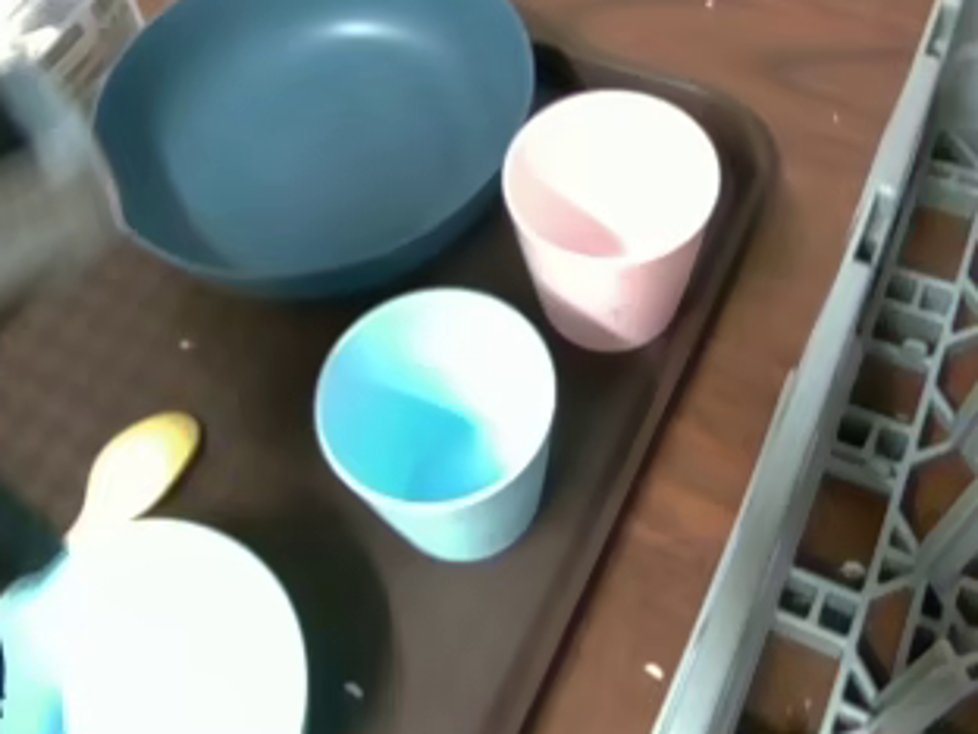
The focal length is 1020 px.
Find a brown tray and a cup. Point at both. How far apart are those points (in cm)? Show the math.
Brown tray: pixel (431, 635), depth ≈ 36.1 cm
Cup: pixel (609, 167), depth ≈ 38.8 cm
Gap in the image plane ≈ 18.2 cm
Depth gap = 38.8 - 36.1 = 2.7 cm
Straight-line distance = √(gap in the image plane² + depth gap²) = √(18.2² + 2.7²) = 18.4 cm
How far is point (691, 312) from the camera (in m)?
0.416
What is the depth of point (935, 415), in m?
0.373
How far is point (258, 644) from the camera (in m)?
0.338
